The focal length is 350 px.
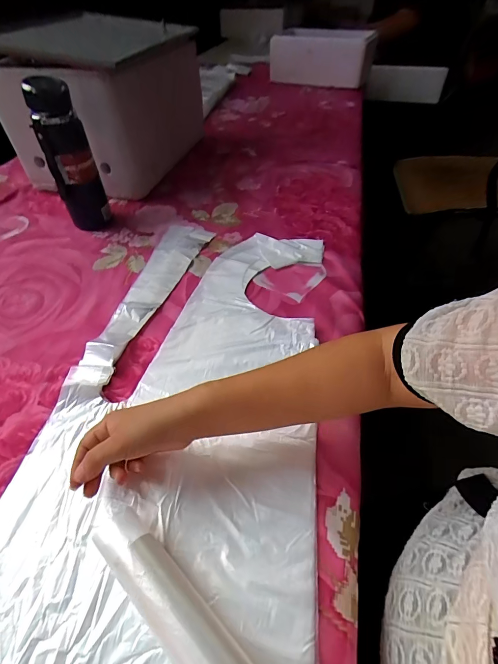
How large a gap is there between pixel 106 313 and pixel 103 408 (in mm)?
172

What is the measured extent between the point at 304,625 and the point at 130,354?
13.81 inches

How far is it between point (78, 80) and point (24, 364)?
0.456 meters

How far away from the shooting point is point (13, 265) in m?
0.610

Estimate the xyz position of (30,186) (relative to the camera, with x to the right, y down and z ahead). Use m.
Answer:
(-0.506, -0.337, 0.800)

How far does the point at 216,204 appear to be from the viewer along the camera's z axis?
73.4cm

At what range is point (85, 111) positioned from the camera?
1.961ft

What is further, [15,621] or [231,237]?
[231,237]

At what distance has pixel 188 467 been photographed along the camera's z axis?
372 mm

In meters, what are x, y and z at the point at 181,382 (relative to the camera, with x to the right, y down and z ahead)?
(-0.086, 0.064, 0.439)

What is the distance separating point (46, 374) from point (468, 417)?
47.1 centimetres

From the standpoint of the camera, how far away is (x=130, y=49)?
65.2 centimetres

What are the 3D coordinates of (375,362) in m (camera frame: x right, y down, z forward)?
(0.113, 0.027, 0.309)

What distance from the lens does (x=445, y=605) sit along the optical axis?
0.278m

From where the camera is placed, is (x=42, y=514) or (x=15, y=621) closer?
(x=15, y=621)

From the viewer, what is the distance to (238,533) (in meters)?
0.329

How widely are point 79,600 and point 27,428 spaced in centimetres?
19.4

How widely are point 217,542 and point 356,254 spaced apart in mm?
508

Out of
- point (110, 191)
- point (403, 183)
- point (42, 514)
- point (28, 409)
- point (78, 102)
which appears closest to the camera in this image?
point (42, 514)

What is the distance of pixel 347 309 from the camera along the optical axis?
53.6 cm

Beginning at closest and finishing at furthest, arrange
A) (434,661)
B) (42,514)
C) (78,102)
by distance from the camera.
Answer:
(434,661) < (42,514) < (78,102)

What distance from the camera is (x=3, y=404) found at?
42.4 cm
